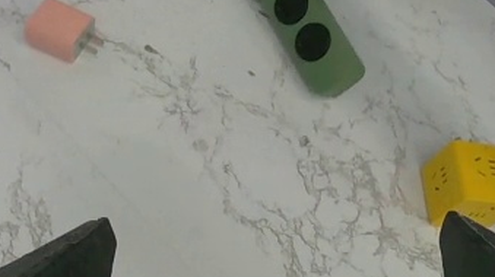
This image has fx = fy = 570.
Q1. Keeping the green power strip visible while masking the yellow cube near (x=469, y=180), from which side of the image should a card slide in: left or right?
A1. right

Q2. Reading the image line by line, starting at the top like a page of text, which of the yellow cube near (x=469, y=180) or the green power strip comes later?
A2. the yellow cube

Q3. If the arm is centered on the yellow cube near (x=469, y=180) and needs to be centered on the green power strip, does it move left or right in the camera view?
A3. left

Q4. Cropping slivers off the image's lower edge, which object is lost sooner, the green power strip or the yellow cube near (x=469, y=180)?
A4. the yellow cube

